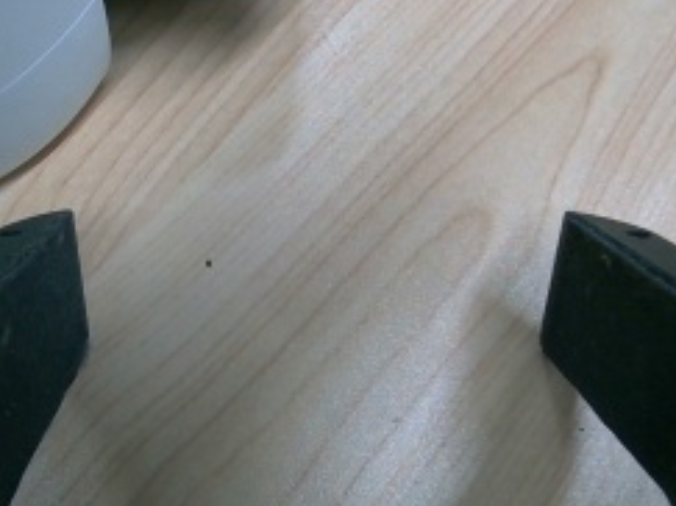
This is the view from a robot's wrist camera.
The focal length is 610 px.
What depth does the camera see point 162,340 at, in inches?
3.9
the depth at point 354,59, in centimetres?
13.0
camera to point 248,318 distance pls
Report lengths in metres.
0.103
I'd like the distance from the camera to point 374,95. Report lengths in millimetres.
127
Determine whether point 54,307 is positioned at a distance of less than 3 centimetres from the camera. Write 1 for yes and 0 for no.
0
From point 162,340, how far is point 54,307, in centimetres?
2.4
